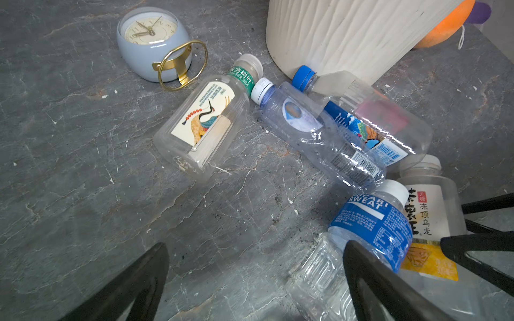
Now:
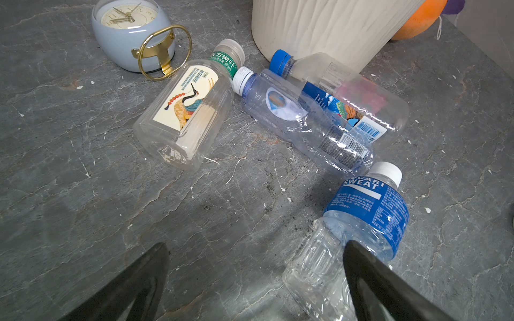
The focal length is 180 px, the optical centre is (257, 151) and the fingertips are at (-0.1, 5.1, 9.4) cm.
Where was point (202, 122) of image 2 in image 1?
[216, 136]
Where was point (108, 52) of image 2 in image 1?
[130, 64]
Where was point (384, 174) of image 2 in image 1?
[389, 193]
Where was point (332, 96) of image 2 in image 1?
[354, 117]
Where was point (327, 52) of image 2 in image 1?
[343, 66]
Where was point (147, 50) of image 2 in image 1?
[167, 64]
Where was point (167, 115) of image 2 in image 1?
[184, 130]
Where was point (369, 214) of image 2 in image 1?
[371, 233]
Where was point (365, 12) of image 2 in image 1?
[381, 32]
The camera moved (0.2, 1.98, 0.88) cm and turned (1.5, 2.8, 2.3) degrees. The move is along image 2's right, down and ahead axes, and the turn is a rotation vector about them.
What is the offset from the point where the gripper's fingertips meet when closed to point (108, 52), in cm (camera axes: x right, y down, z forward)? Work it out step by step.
Same point in image 1: (130, 64)
Lens distortion: small
Without the rotation = (130, 64) rotated by (-1.5, -2.8, -2.3) degrees = (115, 72)
Parallax in y = 72 - 52 = 20 px
Pixels from centre = 72 - 151 = -79 px
Depth = (focal length * move down - pixels from centre * move ahead) / parallax = (180 * 1.98 - (-79) * 0.88) / 20 = (356.4 - (-69.52)) / 20 = 425.92 / 20 = 21.3 cm
Right of the camera ~ -17.7 cm
Down from the camera ~ -11.0 cm
From the fingertips = (right, down, depth) - fingertips = (-17.7, -11.0, 21.3) - (-0.1, 5.1, 9.4) = (-17.6, -16.1, 11.9) cm
Between the fingers? no
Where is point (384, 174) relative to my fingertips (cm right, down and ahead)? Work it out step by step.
Same point in image 1: (389, 193)
Lens distortion: small
Without the rotation = (389, 193) rotated by (-1.5, -2.8, -2.3) degrees = (378, 191)
Parallax in y = 191 - 174 = 17 px
Pixels from centre = 191 - 151 = 40 px
Depth = (focal length * move down - pixels from centre * move ahead) / parallax = (180 * 1.98 - 40 * 0.88) / 17 = (356.4 - 35.2) / 17 = 321.2 / 17 = 18.9 cm
Right of the camera = (x - centre x) * depth / focal length = (384 - 257) * 18.9 / 180 = 13.3 cm
Down from the camera = (y - centre y) * depth / focal length = (174 - 151) * 18.9 / 180 = 2.4 cm
From the fingertips = (right, down, depth) - fingertips = (13.3, 2.4, 18.9) - (-0.1, 5.1, 9.4) = (13.4, -2.7, 9.5) cm
Between the fingers? no
